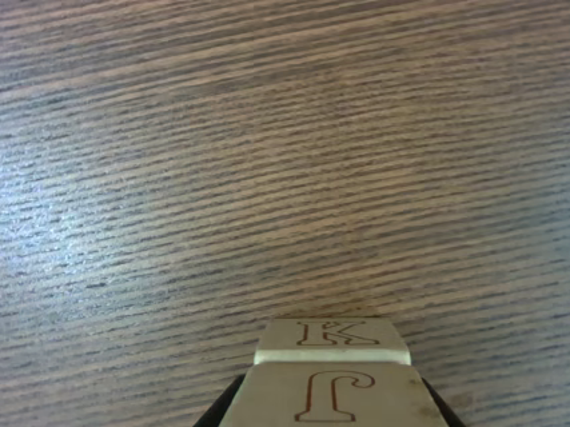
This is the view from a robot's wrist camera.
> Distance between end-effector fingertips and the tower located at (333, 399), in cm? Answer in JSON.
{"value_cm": 2.4}
